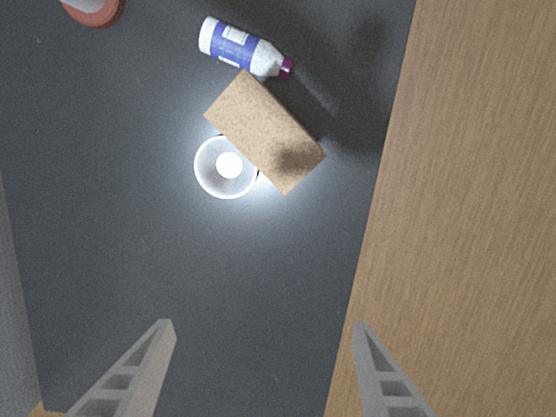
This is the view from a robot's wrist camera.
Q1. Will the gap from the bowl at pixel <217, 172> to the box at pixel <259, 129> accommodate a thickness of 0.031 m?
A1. no

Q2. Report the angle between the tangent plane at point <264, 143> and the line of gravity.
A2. 90°

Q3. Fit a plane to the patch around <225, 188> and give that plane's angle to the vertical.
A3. 44°

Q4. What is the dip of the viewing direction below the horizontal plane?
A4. 72°

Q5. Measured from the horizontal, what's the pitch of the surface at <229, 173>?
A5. 2°

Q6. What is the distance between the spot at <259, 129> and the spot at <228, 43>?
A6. 0.174 m

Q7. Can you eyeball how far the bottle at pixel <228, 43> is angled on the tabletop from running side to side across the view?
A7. 22°

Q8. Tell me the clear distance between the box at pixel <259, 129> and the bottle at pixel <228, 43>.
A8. 0.007 m

